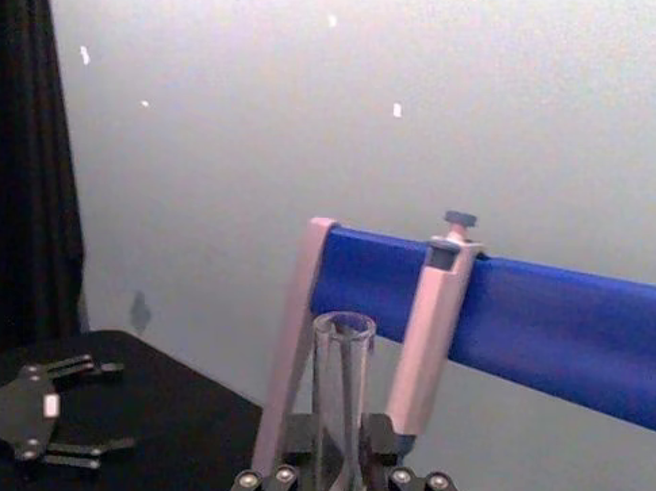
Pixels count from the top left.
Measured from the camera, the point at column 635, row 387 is 26.3 centimetres away.
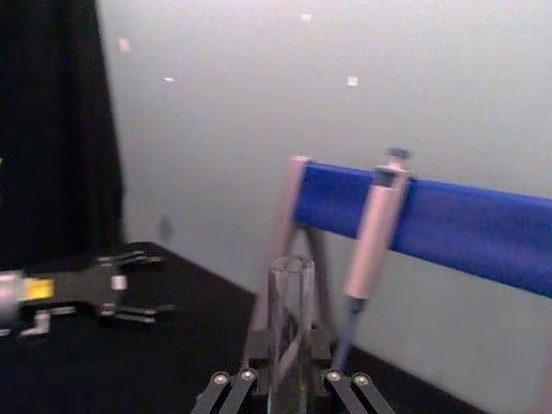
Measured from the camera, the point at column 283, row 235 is 44.7 centimetres away.
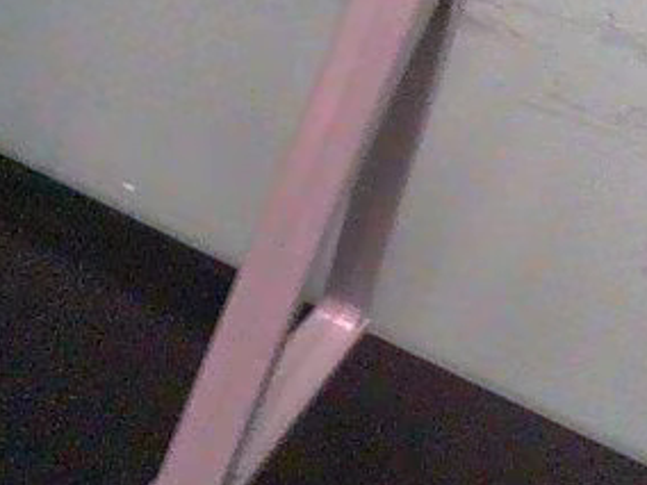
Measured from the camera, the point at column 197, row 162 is 47.6 centimetres away.
